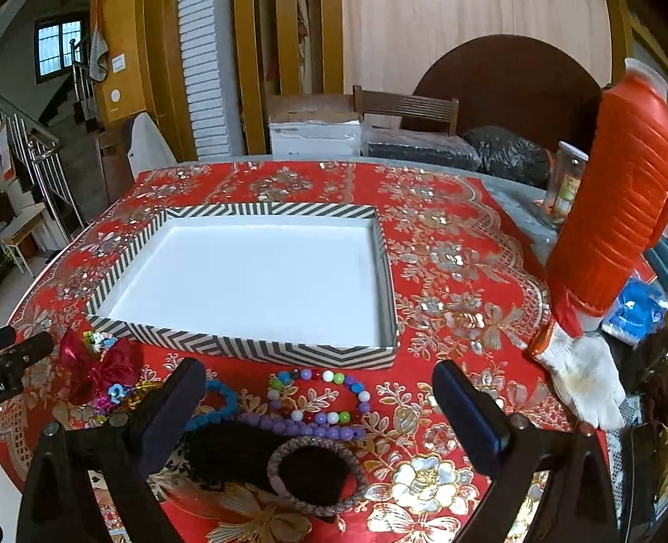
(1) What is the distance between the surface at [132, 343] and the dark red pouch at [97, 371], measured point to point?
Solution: 5.6 cm
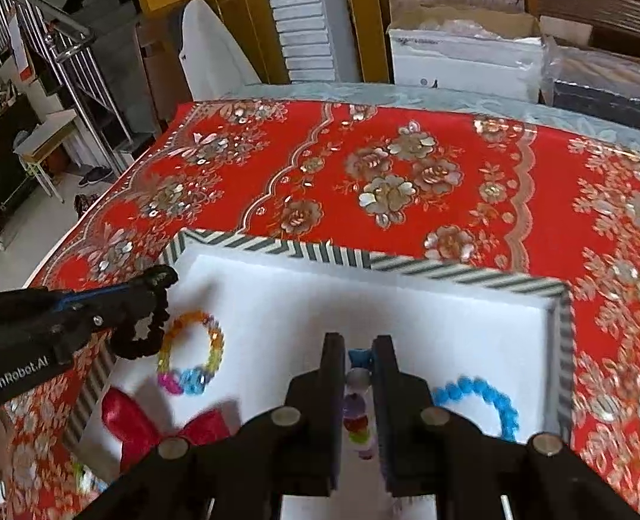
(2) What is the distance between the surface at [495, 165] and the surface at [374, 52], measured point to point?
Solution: 76.8 cm
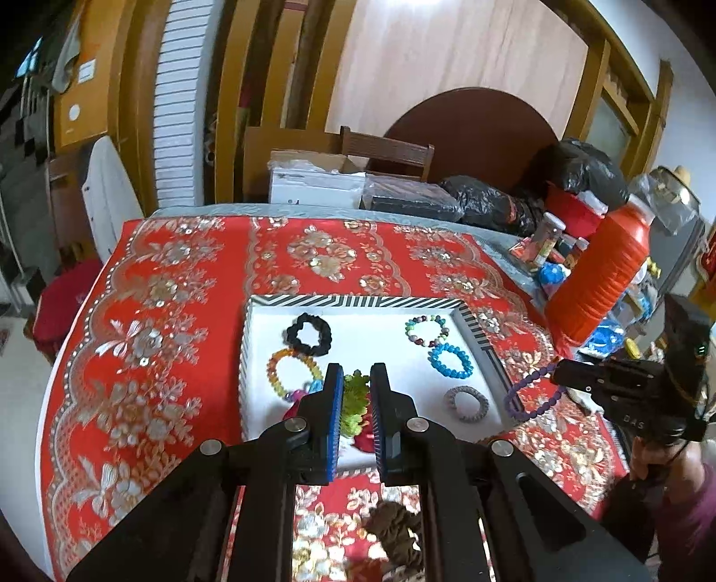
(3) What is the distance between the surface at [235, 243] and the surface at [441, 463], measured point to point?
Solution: 50.5 cm
